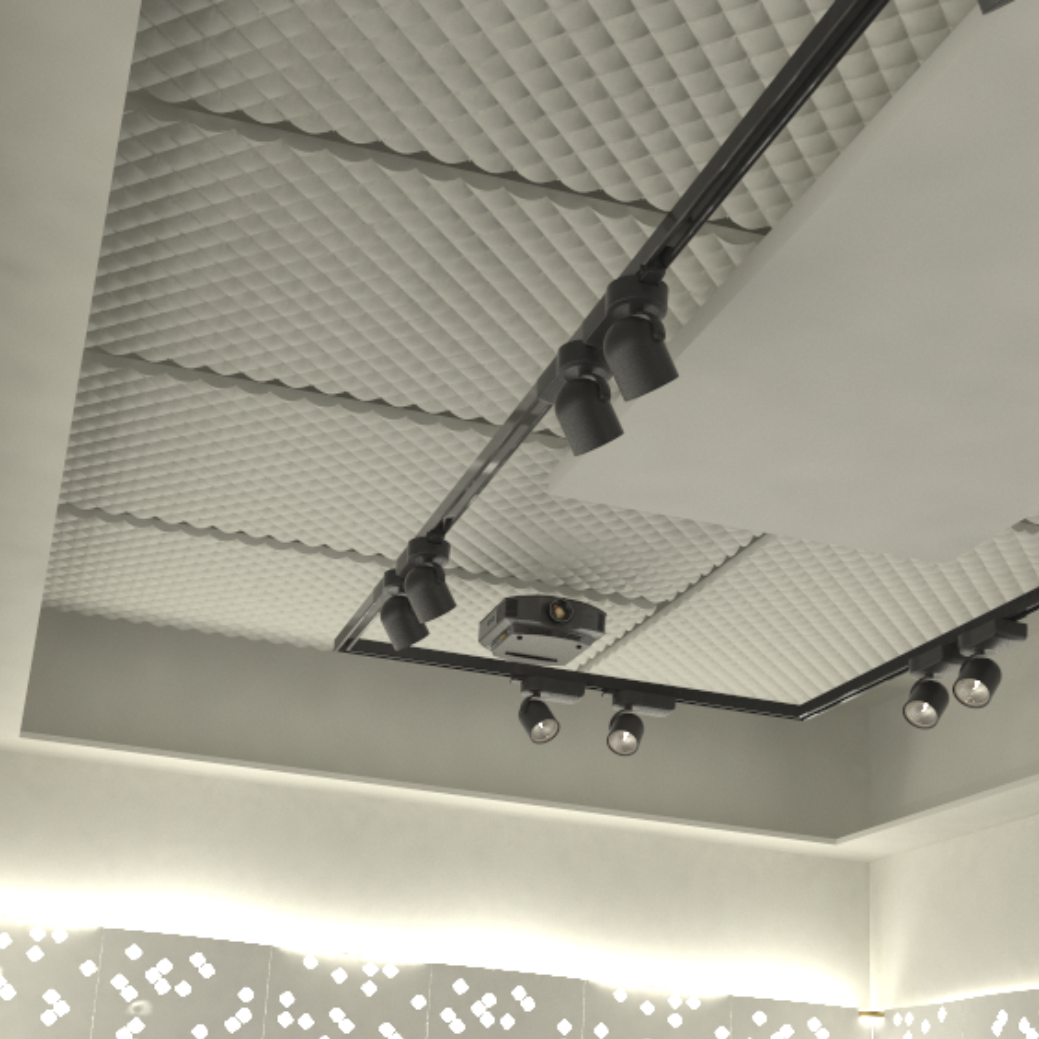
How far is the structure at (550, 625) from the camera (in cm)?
507.7
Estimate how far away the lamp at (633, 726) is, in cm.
473.4
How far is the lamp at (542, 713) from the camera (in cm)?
466.4
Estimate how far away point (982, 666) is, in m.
3.92
